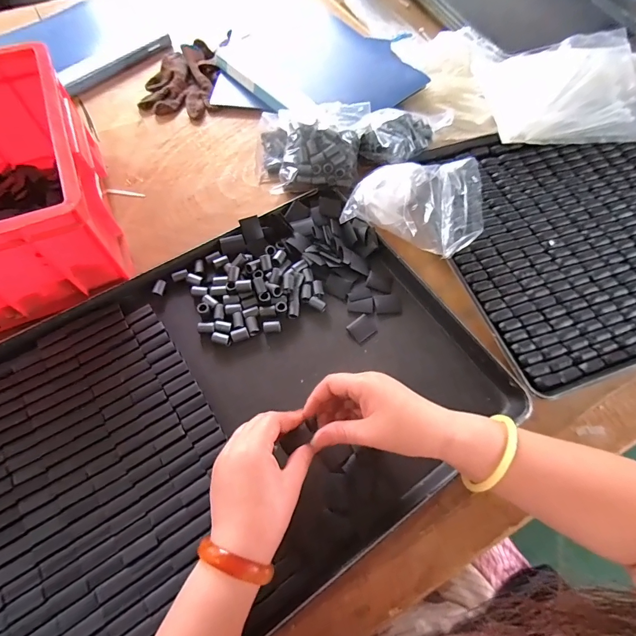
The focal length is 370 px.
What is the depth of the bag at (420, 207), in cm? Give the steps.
Edge pixels: (340, 214), (482, 213)
Physical size ≈ 18.8 cm
Apparent size = √((482 - 340)² + (214 - 213)²) = 142 px
Depth = focal length · physical size / apparent size = 370 · 18.8 / 142 = 49.0 cm
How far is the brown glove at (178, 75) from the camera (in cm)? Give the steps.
Edge pixels: (195, 39), (175, 112)
Physical size ≈ 13.6 cm
Apparent size = √((195 - 175)² + (112 - 39)²) = 76 px
Depth = focal length · physical size / apparent size = 370 · 13.6 / 76 = 66.2 cm
